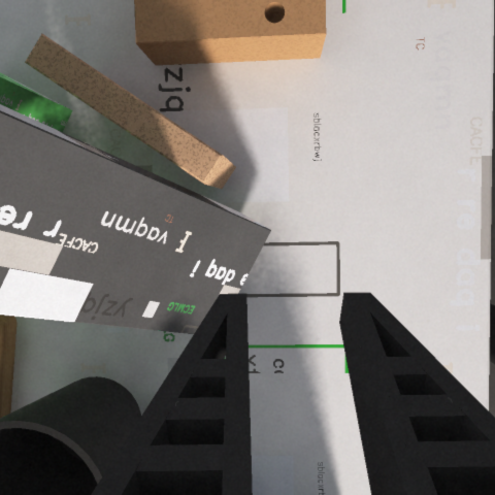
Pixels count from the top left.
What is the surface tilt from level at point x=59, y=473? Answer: Approximately 83°.
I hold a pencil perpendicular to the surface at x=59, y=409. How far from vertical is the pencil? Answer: Approximately 83°.
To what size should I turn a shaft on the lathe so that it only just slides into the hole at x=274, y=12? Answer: Approximately 0.4 in.
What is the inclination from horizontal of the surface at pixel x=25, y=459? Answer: Approximately 82°.
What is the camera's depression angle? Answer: Approximately 84°.
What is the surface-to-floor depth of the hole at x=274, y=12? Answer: Approximately 0.5 in.
